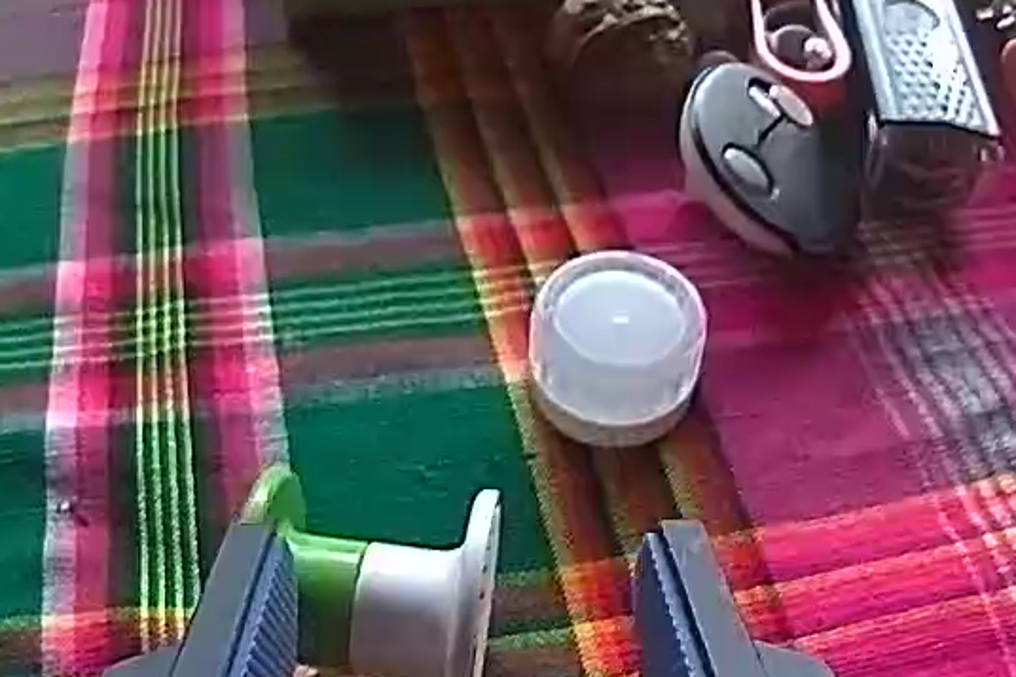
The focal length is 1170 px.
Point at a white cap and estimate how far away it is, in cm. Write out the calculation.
Pixel: (618, 344)
Edges: (611, 450), (622, 251)
Size in pixels = √((622 − 611)² + (450 − 251)²) = 199 px
Actual size ≈ 3.2 cm
Distance from the camera = focal length × actual size / size in pixels = 1170 × 3.2 / 199 = 18.8 cm
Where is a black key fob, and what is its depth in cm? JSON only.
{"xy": [753, 148], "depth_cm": 20.8}
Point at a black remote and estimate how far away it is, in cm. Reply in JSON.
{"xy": [922, 76], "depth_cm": 22.1}
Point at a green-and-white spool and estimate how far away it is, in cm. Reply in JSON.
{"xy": [389, 605], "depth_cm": 12.8}
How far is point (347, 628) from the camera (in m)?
0.13
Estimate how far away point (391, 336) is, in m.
0.20
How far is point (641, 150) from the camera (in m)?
0.24
